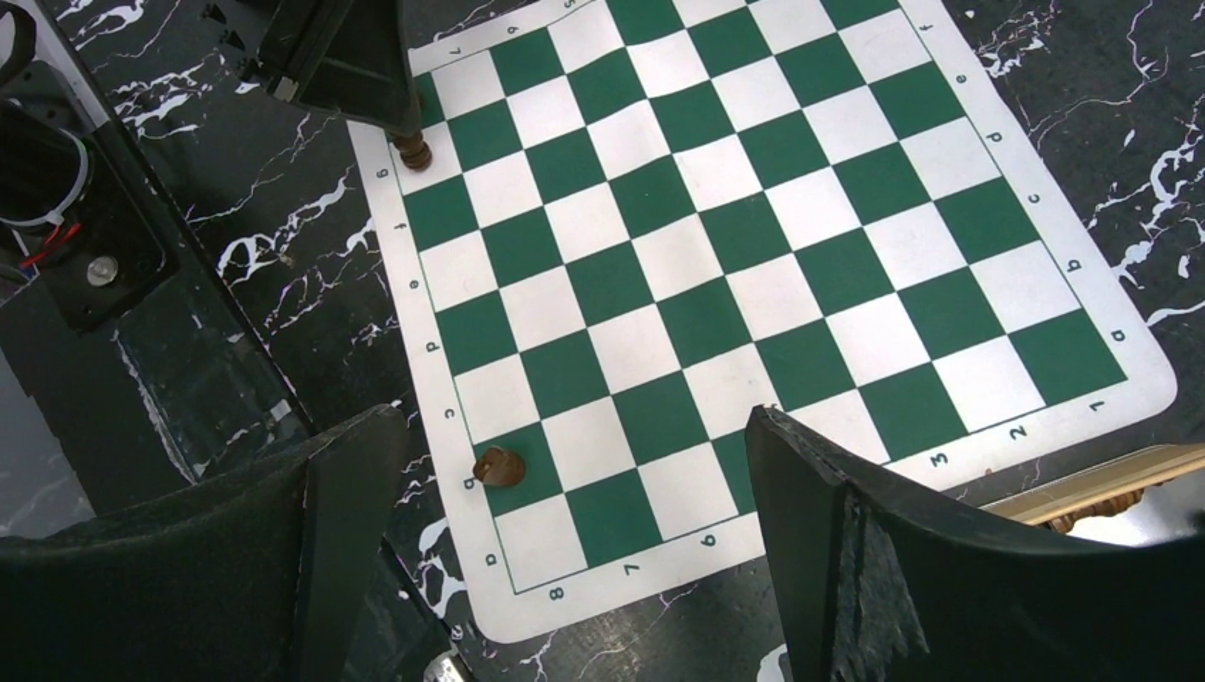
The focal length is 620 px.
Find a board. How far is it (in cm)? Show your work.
Position in the image: (733, 216)
Opposite edges: (409, 365), (1028, 143)
Size in the image = √((1028 - 409)² + (365 - 143)²) = 658 px
True size ≈ 33.4 cm
Distance = focal length · true size / size in the image = 620 · 33.4 / 658 = 31.5 cm
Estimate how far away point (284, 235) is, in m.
0.353
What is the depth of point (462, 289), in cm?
32.8
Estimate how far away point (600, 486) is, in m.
0.294
